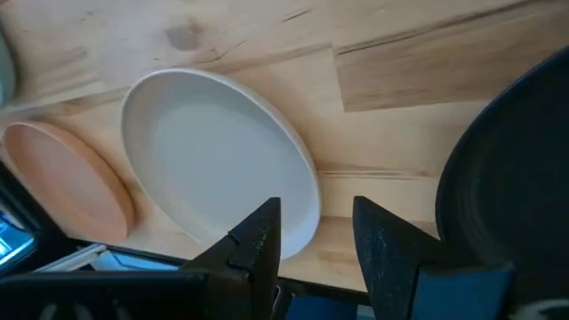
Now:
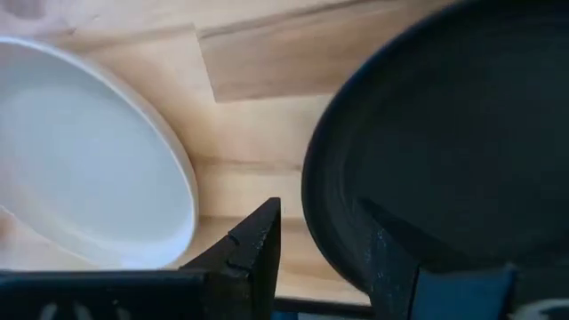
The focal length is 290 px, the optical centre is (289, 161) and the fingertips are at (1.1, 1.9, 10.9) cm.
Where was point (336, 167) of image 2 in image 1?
[470, 174]
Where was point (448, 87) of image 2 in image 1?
out of view
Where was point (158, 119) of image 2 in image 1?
[289, 127]
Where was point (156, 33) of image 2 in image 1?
[294, 53]
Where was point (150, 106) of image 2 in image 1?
[283, 116]
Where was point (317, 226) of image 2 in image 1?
[445, 231]
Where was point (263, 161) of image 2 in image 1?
[389, 167]
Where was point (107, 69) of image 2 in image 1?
[247, 86]
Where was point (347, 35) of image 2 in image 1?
[497, 40]
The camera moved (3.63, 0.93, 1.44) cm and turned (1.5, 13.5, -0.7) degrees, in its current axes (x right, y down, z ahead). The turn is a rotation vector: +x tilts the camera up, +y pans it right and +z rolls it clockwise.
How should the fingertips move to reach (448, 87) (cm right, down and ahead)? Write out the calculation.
Same point in image 1: out of view, so can't triangulate
Depth ≈ 13.6 cm
Right of the camera = (x - centre x) · depth / focal length = (448 - 289) · 13.6 / 290 = 7.5 cm
Down from the camera = (y - centre y) · depth / focal length = (87 - 161) · 13.6 / 290 = -3.5 cm
Offset = (right, down, depth) - fingertips = (7.5, -3.5, 13.6) - (1.1, 1.9, 10.9) = (6.4, -5.4, 2.7) cm
Between the fingers? no
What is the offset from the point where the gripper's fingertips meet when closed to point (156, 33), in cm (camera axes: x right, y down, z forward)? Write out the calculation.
Same point in image 1: (294, 53)
Lens distortion: small
Without the rotation = (294, 53) rotated by (-1.5, -13.5, 0.7) degrees = (226, 59)
Shift in x = 226 - 156 = 70 px
Pixels from centre = 226 - 289 = -63 px
Depth = (focal length · move right - pixels from centre · move ahead) / shift = (290 · 3.63 - (-63) · 1.44) / 70 = (1052.7 - (-90.72)) / 70 = 1143.42 / 70 = 16.3 cm
Right of the camera ≈ -7.6 cm
Down from the camera ≈ -7.3 cm
Offset = (right, down, depth) - fingertips = (-7.6, -7.3, 16.3) - (1.1, 1.9, 10.9) = (-8.7, -9.2, 5.4) cm
Between the fingers? no
